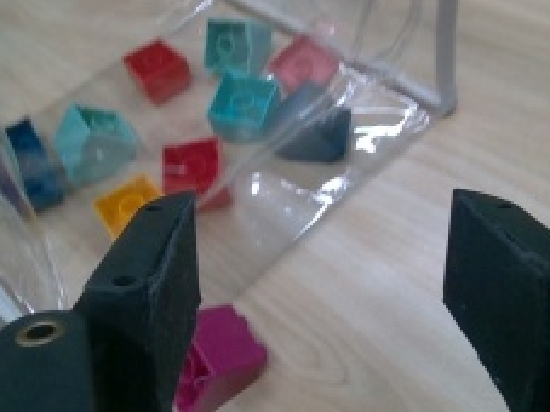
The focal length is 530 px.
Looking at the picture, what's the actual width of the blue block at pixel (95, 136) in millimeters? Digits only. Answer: 44
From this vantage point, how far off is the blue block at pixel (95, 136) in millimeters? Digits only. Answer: 290
